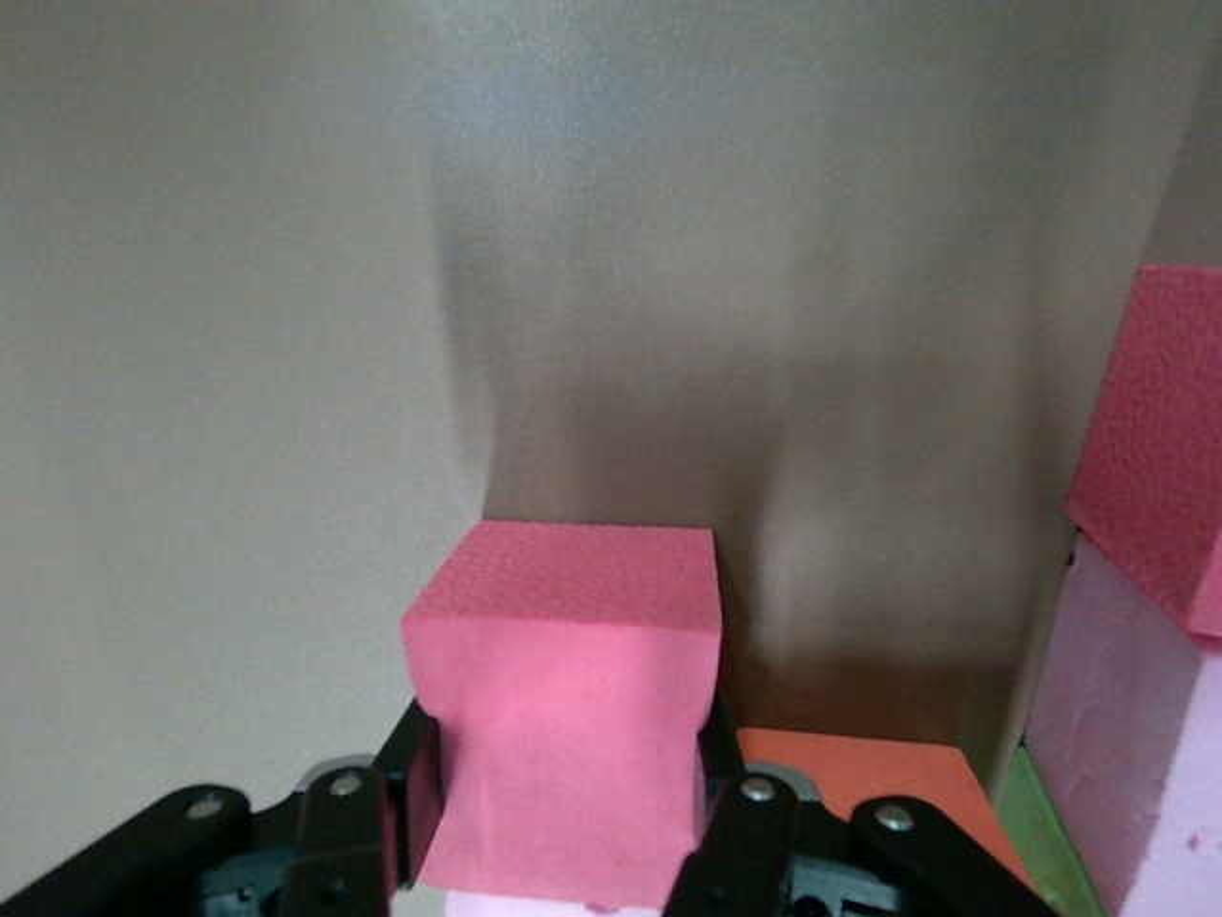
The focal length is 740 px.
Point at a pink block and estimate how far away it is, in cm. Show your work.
Location: (562, 640)
Opposite edges: (428, 709), (703, 720)
Apparent size = sqrt((703 - 428)^2 + (720 - 709)^2) = 275 px
Actual size ≈ 5.2 cm
Distance = focal length * actual size / apparent size = 740 * 5.2 / 275 = 14.0 cm
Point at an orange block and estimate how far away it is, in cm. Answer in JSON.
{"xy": [850, 772], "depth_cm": 19.0}
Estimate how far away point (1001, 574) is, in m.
0.184
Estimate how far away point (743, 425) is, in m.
0.177
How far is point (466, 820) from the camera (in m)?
0.142
